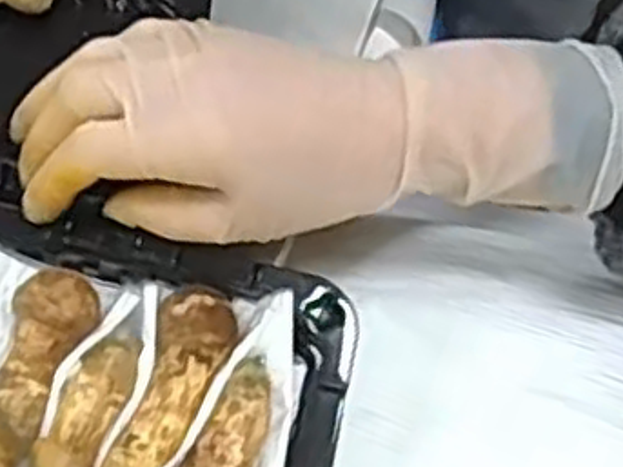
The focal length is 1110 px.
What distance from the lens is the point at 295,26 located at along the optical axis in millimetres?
484

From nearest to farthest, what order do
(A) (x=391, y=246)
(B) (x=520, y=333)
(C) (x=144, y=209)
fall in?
(C) (x=144, y=209) < (B) (x=520, y=333) < (A) (x=391, y=246)

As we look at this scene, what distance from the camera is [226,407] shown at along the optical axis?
380 millimetres

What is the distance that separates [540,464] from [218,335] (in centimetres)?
12.7

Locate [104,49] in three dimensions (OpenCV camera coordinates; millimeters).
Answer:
(-72, -64, 383)

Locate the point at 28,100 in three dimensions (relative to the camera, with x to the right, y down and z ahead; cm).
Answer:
(-10.6, -5.0, 41.1)

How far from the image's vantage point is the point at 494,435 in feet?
1.373

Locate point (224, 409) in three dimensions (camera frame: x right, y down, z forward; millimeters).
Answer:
(-30, 60, 379)

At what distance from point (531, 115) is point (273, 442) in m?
0.144

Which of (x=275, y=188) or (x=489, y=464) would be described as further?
(x=489, y=464)

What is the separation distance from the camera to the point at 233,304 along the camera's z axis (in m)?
0.404

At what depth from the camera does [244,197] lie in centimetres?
37.7

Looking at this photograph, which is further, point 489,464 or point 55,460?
point 489,464

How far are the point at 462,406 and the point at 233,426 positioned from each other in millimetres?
98

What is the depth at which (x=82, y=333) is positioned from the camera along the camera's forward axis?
383mm

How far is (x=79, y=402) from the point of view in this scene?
375mm

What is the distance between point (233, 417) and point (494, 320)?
0.120m

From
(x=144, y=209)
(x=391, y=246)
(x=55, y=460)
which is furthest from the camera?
(x=391, y=246)

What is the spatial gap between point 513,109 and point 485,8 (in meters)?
0.442

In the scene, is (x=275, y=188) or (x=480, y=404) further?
(x=480, y=404)

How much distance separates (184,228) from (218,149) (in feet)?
0.138

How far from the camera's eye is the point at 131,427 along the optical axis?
377 mm

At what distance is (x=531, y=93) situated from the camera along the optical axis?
15.24 inches
